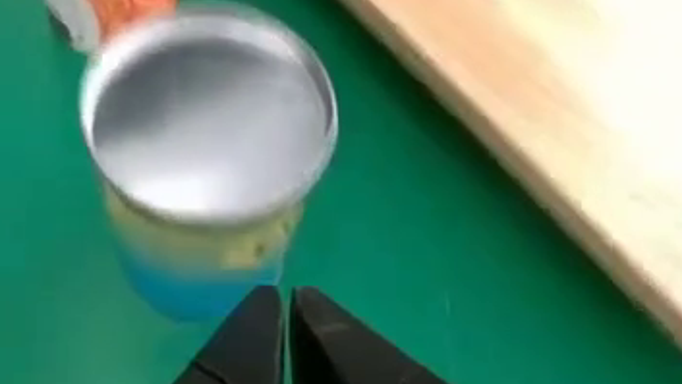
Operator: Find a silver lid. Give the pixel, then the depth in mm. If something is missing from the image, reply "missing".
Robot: (209,120), 163 mm
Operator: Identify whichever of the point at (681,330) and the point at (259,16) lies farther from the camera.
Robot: the point at (259,16)
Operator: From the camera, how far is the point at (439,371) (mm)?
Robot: 246 mm
